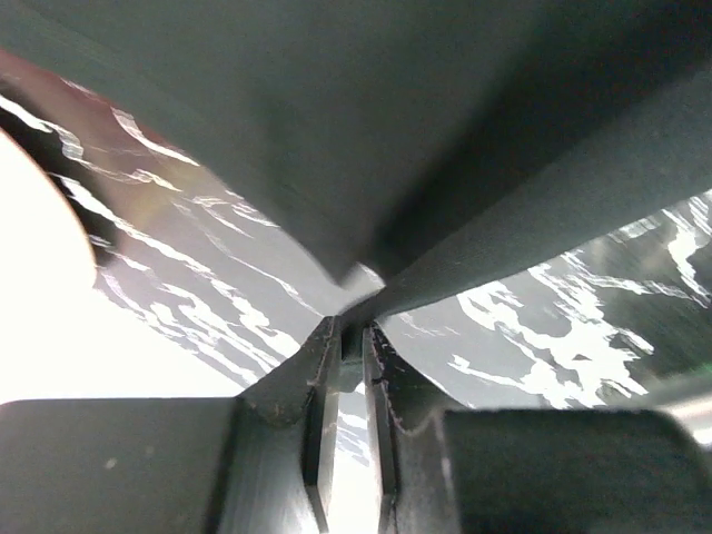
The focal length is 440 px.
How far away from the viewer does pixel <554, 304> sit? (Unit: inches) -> 7.7 inches
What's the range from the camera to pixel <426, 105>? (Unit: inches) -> 6.0 inches
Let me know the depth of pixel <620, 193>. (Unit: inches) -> 5.8 inches
